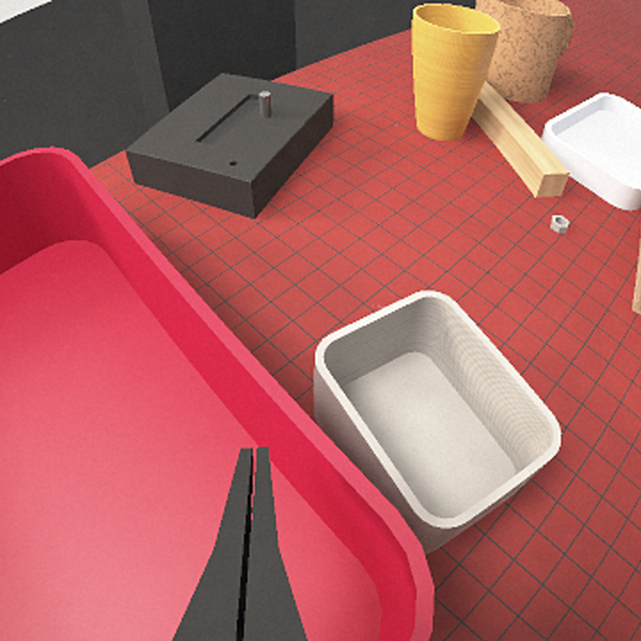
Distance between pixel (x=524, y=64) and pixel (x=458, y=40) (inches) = 5
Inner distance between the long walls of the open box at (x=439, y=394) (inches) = 2
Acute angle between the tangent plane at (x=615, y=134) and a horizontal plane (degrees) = 0
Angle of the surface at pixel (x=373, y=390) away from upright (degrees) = 90
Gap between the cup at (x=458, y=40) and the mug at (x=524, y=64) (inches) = 2
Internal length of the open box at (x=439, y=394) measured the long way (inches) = 3
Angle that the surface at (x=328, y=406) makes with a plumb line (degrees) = 0
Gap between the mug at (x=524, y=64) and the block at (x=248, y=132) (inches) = 5
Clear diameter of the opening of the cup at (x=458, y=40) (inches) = 2
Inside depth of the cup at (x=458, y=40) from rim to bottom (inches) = 3
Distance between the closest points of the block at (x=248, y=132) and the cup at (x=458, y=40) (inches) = 2
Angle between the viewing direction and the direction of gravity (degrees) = 37
